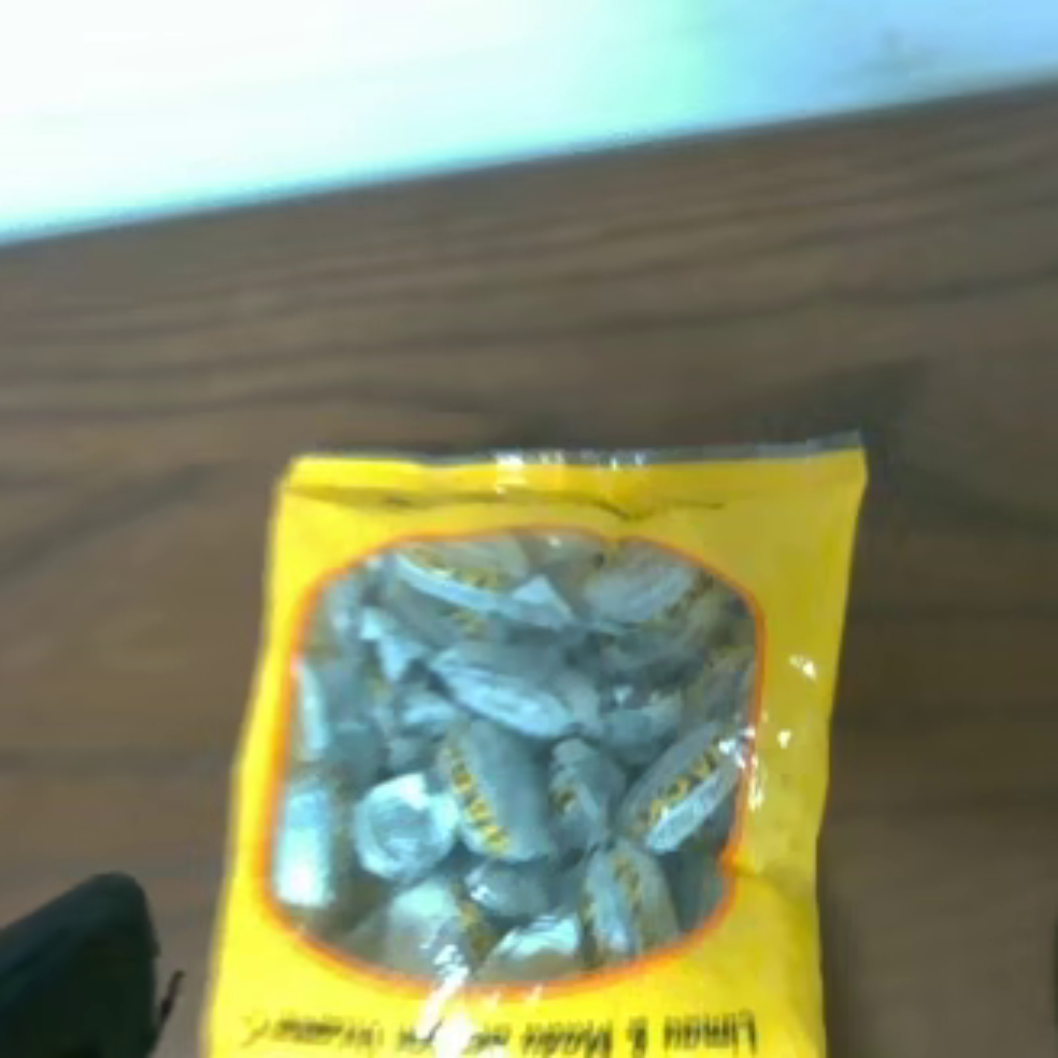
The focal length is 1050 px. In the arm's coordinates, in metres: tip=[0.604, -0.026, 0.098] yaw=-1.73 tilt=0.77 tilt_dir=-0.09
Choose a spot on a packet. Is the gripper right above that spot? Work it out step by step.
Packet: pixel (517, 962)
Spot straight below the gripper: (620, 953)
Offset right in the picture: about -0.016 m
Offset up in the picture: about -0.002 m
Picture right, in the arm's axes = (cos(yaw), sin(yaw)) = (cos(-1.73), sin(-1.73)) = (-0.159, -0.987)
Picture up, in the arm's axes = (-sin(yaw), cos(yaw)) = (0.987, -0.159)
Move = offset right * picture right + offset up * picture up = -0.016 * (-0.159, -0.987) + (-0.002) * (0.987, -0.159) = (0.001, 0.016) m
New position = tip + move = (0.604, -0.026) + (0.001, 0.016) = (0.605, -0.010) m
Distance to move = sqrt(0.001^2 + 0.016^2) = 0.016 m
Lined up (within 0.02 m)? 0.016 < 0.02, so yes
